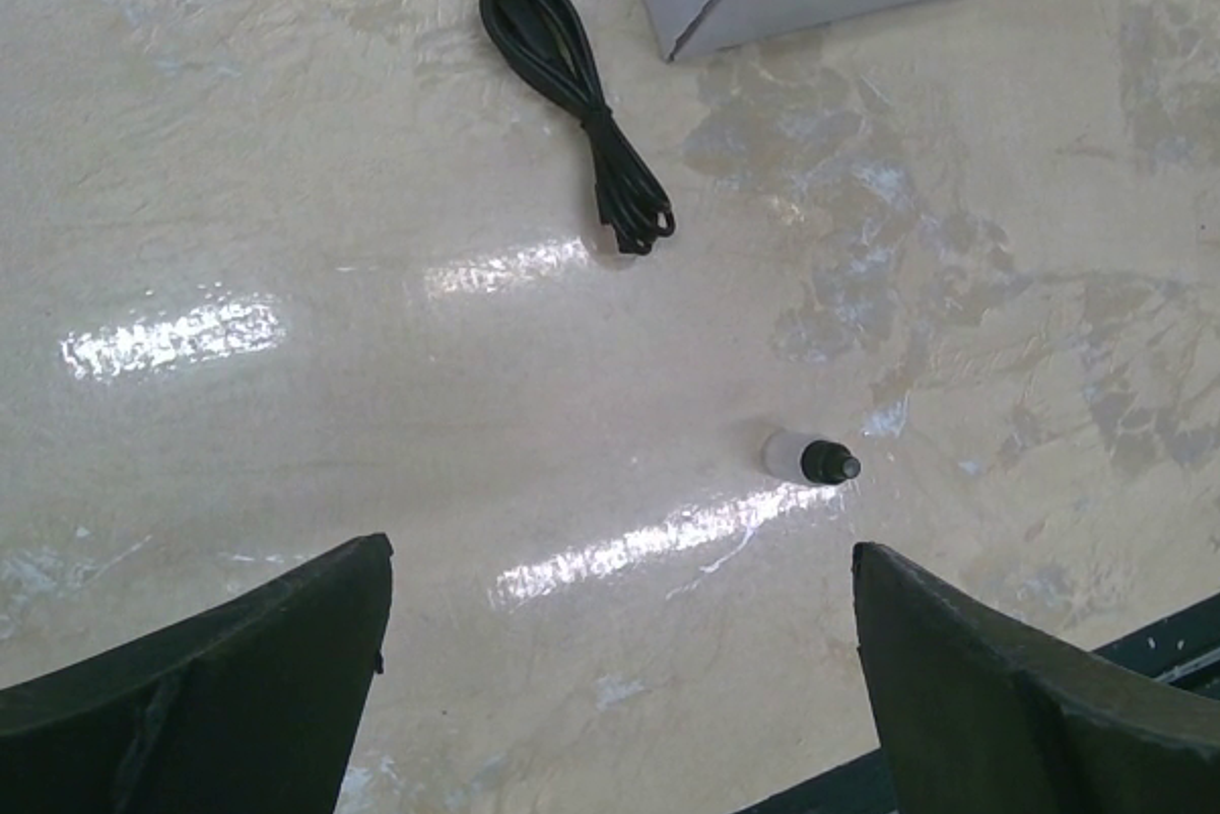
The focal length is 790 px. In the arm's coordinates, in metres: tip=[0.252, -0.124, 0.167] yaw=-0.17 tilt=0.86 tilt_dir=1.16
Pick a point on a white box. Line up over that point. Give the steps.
White box: at (701, 13)
Spot straight below the gripper: (525, 479)
Gap right in the picture ≈ 0.054 m
Gap up in the picture ≈ 0.160 m
Picture right, in the arm's axes = (cos(yaw), sin(yaw)) = (cos(-0.17), sin(-0.17)) = (0.986, -0.169)
Picture up, in the arm's axes = (-sin(yaw), cos(yaw)) = (0.169, 0.986)
Move = gap right × picture right + gap up × picture up = 0.054 × (0.986, -0.169) + 0.160 × (0.169, 0.986) = (0.080, 0.149) m
Target = tip + move = (0.252, -0.124) + (0.080, 0.149) = (0.332, 0.025) m
Length of the move = √(0.080² + 0.149²) = 0.169 m
Lined up to begin with (within 0.02 m)? 0.169 ≥ 0.02, so no
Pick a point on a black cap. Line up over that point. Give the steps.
Black cap: at (827, 463)
Spot straight below the gripper: (525, 479)
Gap right in the picture ≈ 0.105 m
Gap up in the picture ≈ 0.007 m
Picture right, in the arm's axes = (cos(yaw), sin(yaw)) = (cos(-0.17), sin(-0.17)) = (0.986, -0.169)
Picture up, in the arm's axes = (-sin(yaw), cos(yaw)) = (0.169, 0.986)
Move = gap right × picture right + gap up × picture up = 0.105 × (0.986, -0.169) + 0.007 × (0.169, 0.986) = (0.105, -0.011) m
Target = tip + move = (0.252, -0.124) + (0.105, -0.011) = (0.357, -0.135) m
Length of the move = √(0.105² + (-0.011)²) = 0.106 m
Lined up to begin with (within 0.02 m)? 0.106 ≥ 0.02, so no
